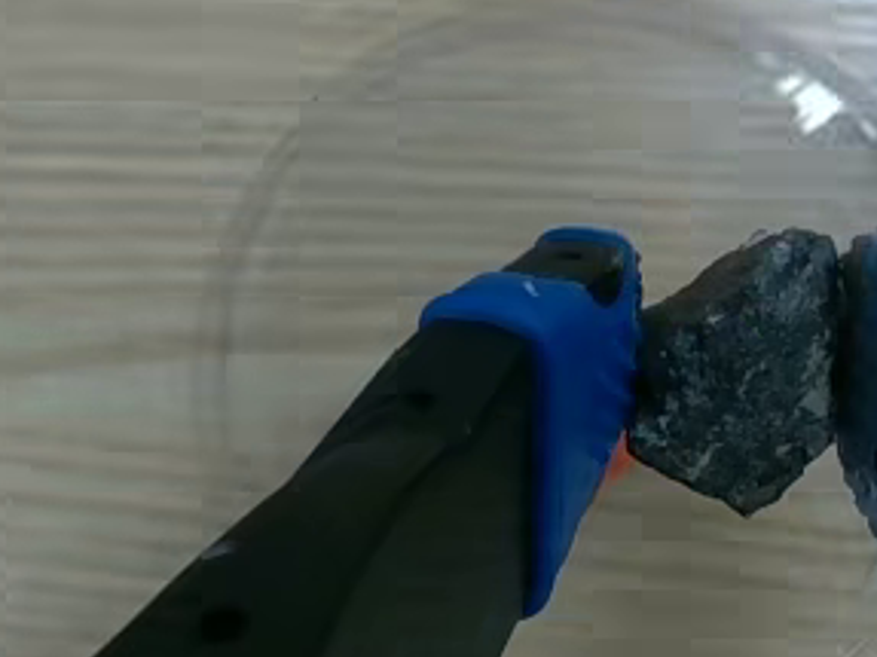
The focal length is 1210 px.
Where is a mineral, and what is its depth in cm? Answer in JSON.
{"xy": [737, 380], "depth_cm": 13.9}
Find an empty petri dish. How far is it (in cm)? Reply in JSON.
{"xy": [352, 169], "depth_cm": 15.2}
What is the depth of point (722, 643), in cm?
15.4
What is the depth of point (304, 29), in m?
0.15
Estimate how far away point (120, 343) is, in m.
0.15
